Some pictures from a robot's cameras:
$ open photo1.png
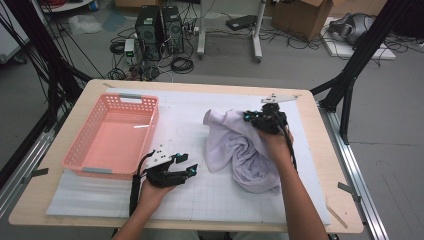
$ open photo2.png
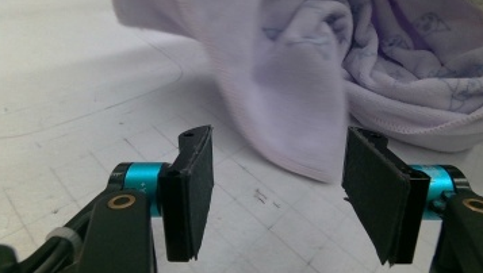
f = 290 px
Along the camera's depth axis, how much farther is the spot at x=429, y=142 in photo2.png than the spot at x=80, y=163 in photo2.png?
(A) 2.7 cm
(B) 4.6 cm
(B) 4.6 cm
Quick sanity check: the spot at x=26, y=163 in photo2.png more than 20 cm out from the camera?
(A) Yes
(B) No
(B) No
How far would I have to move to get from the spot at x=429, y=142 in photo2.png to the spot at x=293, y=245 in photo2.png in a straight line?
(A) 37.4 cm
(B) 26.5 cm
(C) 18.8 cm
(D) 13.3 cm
(D) 13.3 cm
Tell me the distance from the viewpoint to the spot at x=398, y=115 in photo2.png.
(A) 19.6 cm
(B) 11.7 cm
(A) 19.6 cm
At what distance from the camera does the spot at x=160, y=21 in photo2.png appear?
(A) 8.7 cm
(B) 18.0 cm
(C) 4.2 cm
(B) 18.0 cm
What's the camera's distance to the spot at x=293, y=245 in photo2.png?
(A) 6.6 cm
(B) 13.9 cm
(B) 13.9 cm
